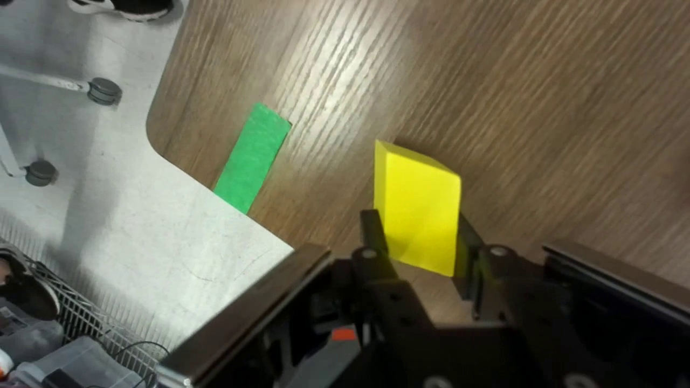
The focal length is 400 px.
The estimated depth of pixel 550,123 from the camera is 17.4 cm.
The estimated depth of the yellow block at 423,207 from the camera is 15.3 cm.
The estimated depth of pixel 16,135 from the camera is 117.9 cm.
